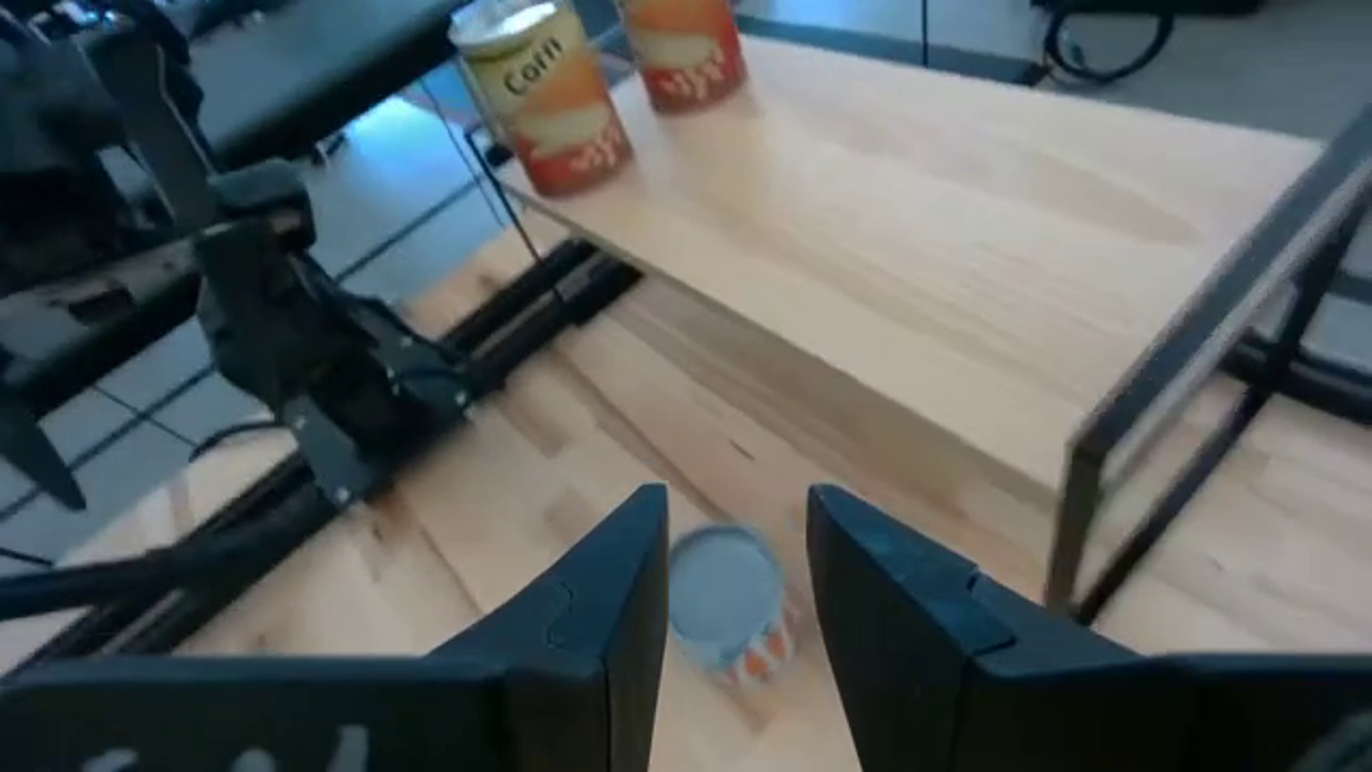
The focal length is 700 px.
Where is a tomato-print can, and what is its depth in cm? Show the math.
Location: (725, 588)
Endpoints: (732, 526), (732, 685)
Span in the image = 685 − 526 = 159 px
Actual span ≈ 7.9 cm
Depth = focal length × actual span / span in the image = 700 × 7.9 / 159 = 34.8 cm
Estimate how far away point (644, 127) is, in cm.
43.8
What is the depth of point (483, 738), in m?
0.036
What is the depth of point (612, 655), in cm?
6.2
